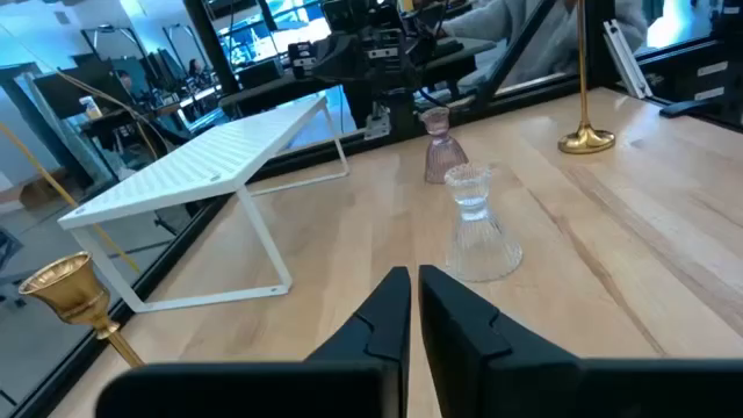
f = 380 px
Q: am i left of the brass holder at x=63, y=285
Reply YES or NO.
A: NO
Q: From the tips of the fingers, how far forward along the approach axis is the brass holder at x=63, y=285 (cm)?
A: approx. 6.4 cm
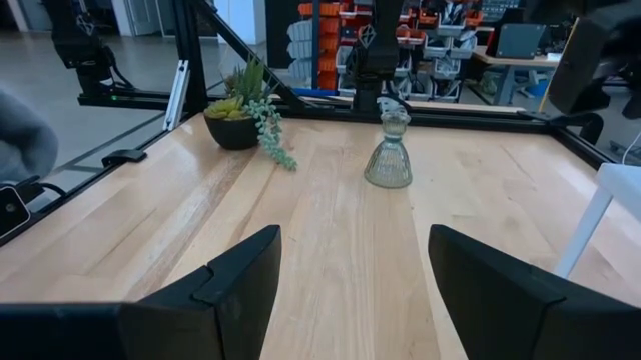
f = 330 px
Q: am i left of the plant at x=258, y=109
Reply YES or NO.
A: NO
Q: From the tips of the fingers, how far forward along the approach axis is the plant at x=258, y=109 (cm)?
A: approx. 43.2 cm
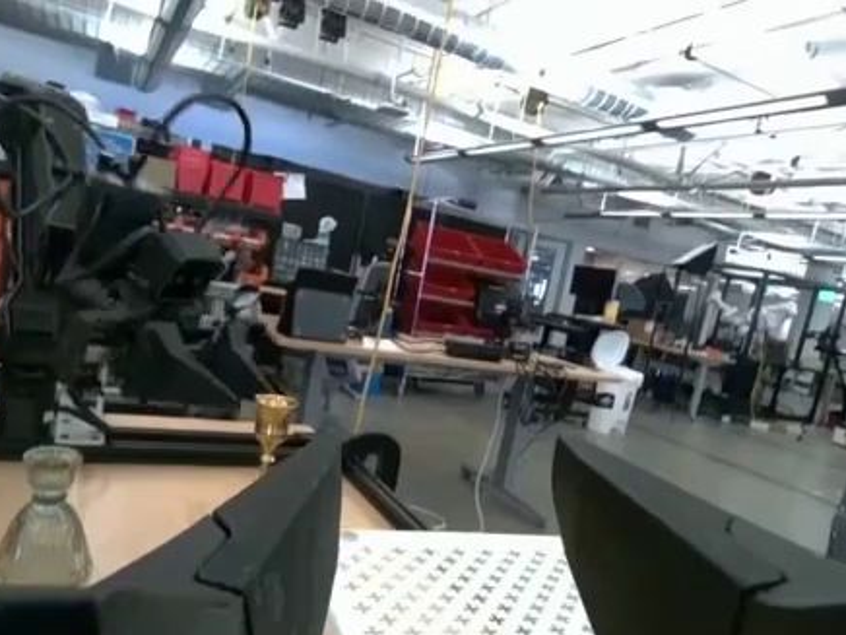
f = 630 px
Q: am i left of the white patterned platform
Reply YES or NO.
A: YES
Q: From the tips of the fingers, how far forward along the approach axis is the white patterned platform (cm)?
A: approx. 10.0 cm
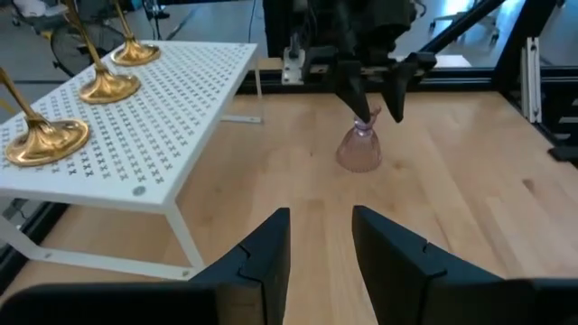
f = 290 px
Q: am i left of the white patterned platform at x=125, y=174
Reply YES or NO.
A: NO
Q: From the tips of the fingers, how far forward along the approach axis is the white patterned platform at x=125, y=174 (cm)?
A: approx. 12.5 cm
